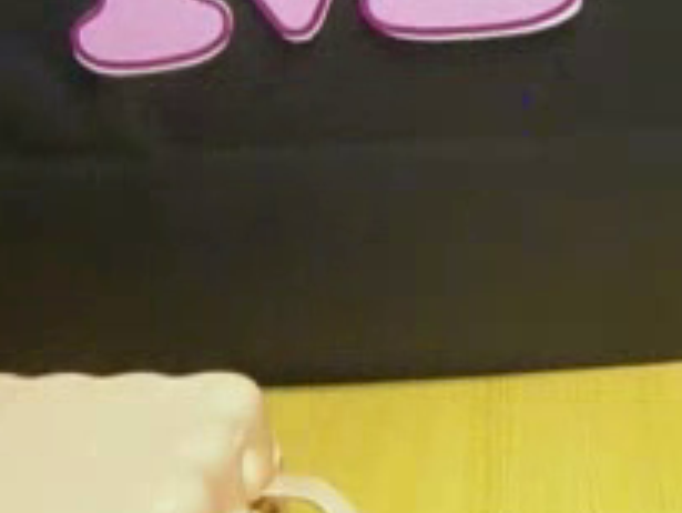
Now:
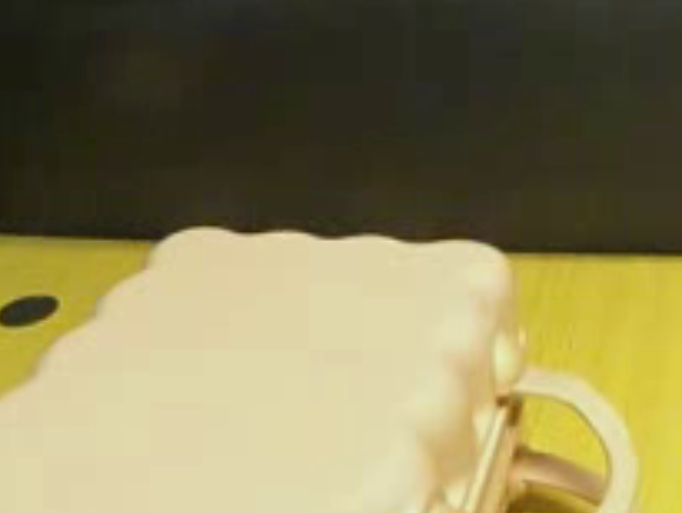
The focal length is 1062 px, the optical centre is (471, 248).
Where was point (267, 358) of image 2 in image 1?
[44, 475]
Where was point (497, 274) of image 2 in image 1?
[247, 399]
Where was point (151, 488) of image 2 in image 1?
out of view
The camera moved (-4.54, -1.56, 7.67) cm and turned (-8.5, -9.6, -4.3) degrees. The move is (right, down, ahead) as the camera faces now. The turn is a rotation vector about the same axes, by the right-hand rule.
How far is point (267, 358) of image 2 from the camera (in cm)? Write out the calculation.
In image 1: (44, 475)
Lens distortion: too large to triangulate
Depth: about 46.2 cm
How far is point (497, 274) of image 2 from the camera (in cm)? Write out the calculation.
In image 1: (247, 399)
Lens distortion: too large to triangulate
Depth: about 54.1 cm
